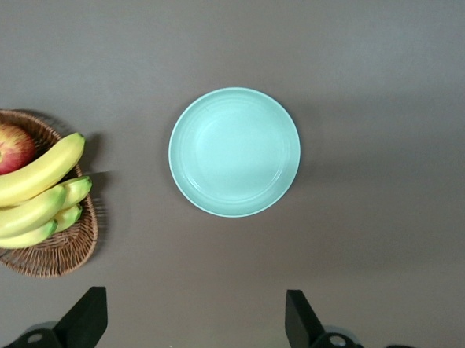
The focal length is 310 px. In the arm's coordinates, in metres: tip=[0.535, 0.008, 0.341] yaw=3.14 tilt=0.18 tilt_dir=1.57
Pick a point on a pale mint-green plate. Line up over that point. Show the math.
Pale mint-green plate: pixel (234, 151)
Spot straight below the gripper: (208, 173)
Gap right in the image ≈ 0.042 m
Gap up in the image ≈ 0.035 m
Image right, in the arm's axes = (cos(yaw), sin(yaw)) = (cos(3.14), sin(3.14)) = (-1.000, 0.002)
Image up, in the arm's axes = (-sin(yaw), cos(yaw)) = (-0.002, -1.000)
Move = gap right × image right + gap up × image up = 0.042 × (-1.000, 0.002) + 0.035 × (-0.002, -1.000) = (-0.042, -0.035) m
New position = tip + move = (0.535, 0.008) + (-0.042, -0.035) = (0.493, -0.027) m
Distance to move = √((-0.042)² + (-0.035)²) = 0.055 m
Lined up to begin with (within 0.02 m)? 0.055 ≥ 0.02, so no
